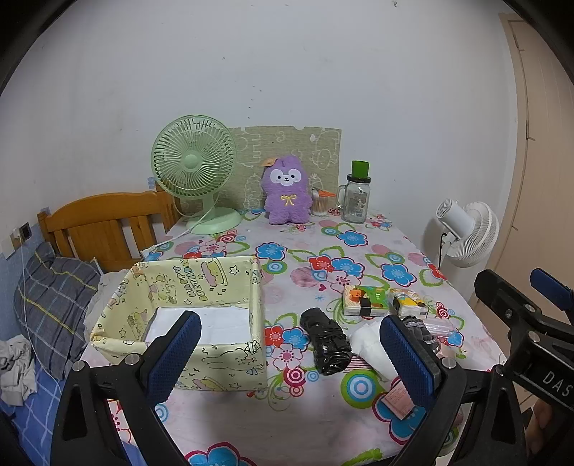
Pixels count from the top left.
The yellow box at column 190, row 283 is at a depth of thirty-one centimetres.
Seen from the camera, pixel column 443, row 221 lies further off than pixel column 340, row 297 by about thirty-one centimetres.
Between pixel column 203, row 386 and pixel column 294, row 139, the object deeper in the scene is pixel column 294, row 139.
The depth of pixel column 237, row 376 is twenty centimetres.
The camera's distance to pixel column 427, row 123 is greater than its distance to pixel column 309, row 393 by forty centimetres.
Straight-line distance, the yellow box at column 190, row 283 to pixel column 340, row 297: twenty-five centimetres.
